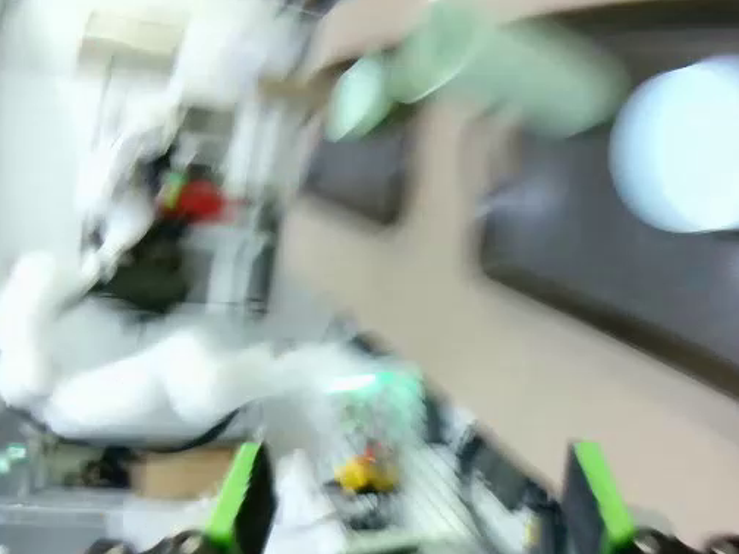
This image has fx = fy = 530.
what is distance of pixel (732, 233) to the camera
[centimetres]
Roughly 30.9 cm from the viewpoint.
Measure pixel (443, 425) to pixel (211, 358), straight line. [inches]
Somewhere around 17.0 in.
